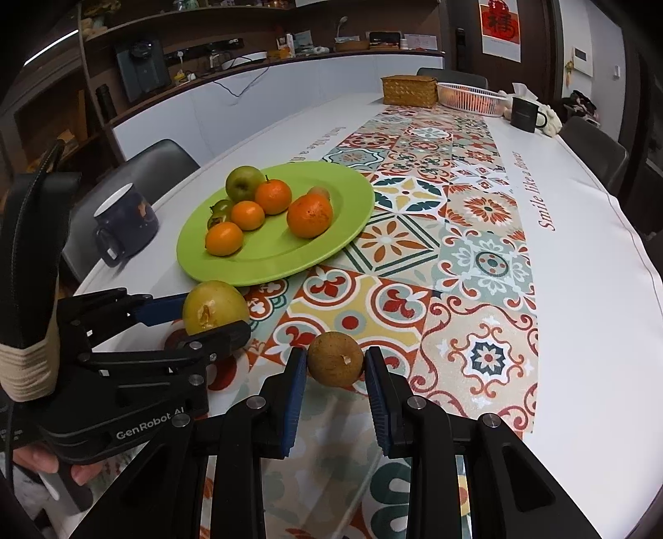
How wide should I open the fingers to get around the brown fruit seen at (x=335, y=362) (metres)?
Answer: Around 0.027 metres, I'd say.
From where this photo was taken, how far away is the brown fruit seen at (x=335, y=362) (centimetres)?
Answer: The camera is 11.3 centimetres from the brown fruit seen at (x=335, y=362).
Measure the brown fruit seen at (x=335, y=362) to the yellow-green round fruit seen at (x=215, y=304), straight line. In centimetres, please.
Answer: Looks like 8.6 centimetres.
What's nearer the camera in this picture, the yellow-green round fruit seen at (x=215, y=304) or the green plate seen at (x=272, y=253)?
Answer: The yellow-green round fruit is closest.
